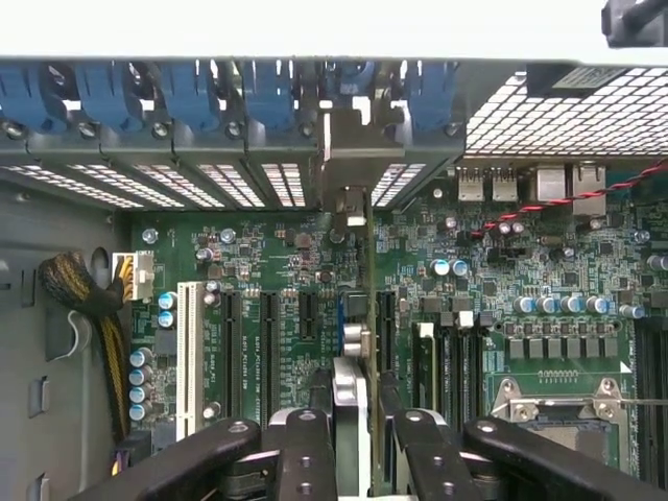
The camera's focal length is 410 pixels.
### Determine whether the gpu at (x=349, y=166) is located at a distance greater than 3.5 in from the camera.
yes

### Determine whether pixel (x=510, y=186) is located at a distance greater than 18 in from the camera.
no

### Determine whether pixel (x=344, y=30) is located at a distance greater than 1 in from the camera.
yes

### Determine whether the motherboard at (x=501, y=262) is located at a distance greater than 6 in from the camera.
yes

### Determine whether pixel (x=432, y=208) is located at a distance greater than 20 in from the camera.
no

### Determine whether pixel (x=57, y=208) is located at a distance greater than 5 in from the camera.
yes

